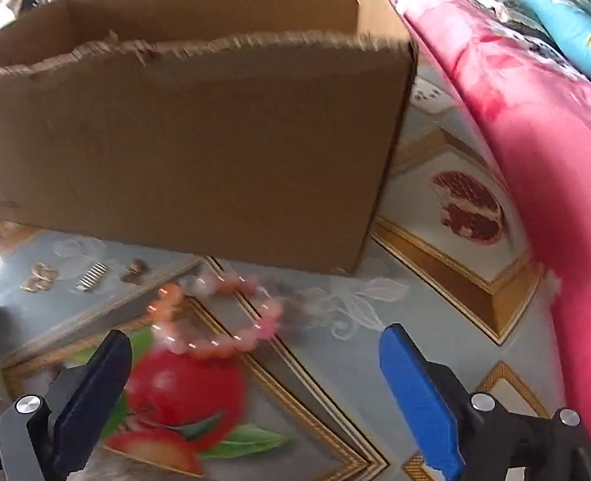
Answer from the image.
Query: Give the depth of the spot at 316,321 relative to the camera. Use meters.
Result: 0.155 m
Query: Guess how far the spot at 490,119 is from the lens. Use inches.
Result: 12.3 in
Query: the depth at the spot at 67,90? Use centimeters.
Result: 10.0 cm
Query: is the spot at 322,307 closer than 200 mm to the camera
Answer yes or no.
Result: Yes
